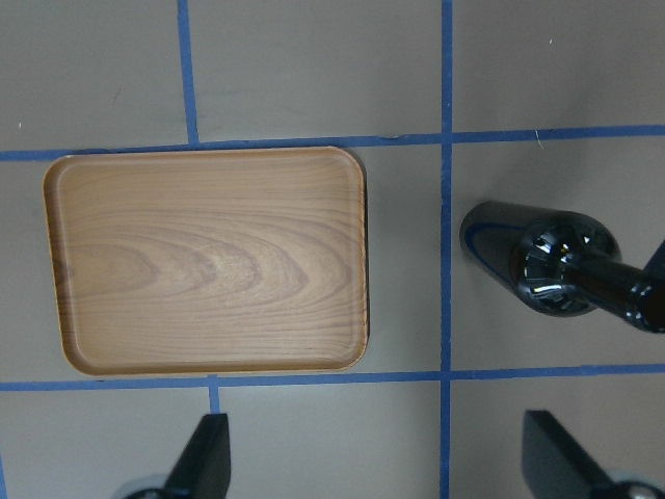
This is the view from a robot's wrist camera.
> Give a pixel on the tray, and its distance along the optical axis in cm. Not visible? Then just say "can't see it".
(209, 261), 48.5 centimeters
> Guess how far the spot at (47, 303) is from the lens. [cm]
~49.4 centimeters.
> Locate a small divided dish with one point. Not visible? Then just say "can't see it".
can't see it
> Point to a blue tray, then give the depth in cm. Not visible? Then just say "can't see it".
can't see it
> how far away is the spot at (301, 461) from the camera in this shot
[cm]
~52.1 centimeters.
